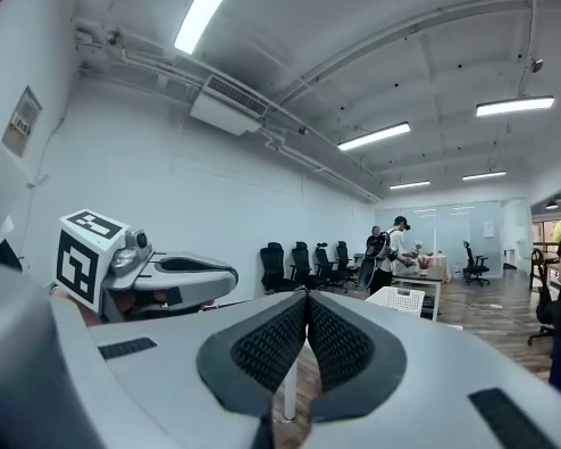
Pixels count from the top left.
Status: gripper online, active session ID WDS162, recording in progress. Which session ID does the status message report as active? WDS162
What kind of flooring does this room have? Wood-look flooring
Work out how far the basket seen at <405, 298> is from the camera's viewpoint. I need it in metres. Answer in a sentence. The basket seen at <405, 298> has a depth from the camera of 0.80 metres.
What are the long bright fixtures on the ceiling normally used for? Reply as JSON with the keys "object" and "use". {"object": "ceiling light", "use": "lighting up the room"}
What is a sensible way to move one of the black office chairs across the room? Hold it by the backrest and roll it slowly on its casters, steering clear of people and tables.
